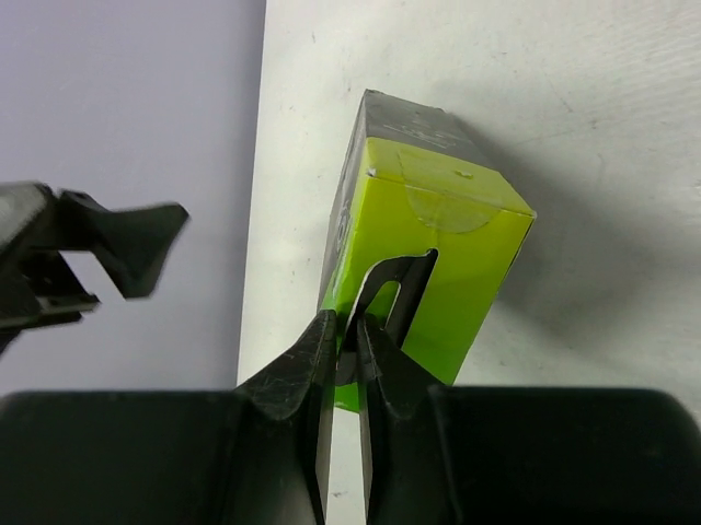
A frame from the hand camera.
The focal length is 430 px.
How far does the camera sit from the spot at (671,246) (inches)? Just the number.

6.8

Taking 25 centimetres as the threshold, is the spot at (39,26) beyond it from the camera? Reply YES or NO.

YES

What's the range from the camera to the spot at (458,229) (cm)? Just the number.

13.2

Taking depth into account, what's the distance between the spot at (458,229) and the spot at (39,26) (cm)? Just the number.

68.7

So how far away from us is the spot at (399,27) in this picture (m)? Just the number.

0.354

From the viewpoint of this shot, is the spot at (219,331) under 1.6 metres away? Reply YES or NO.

YES

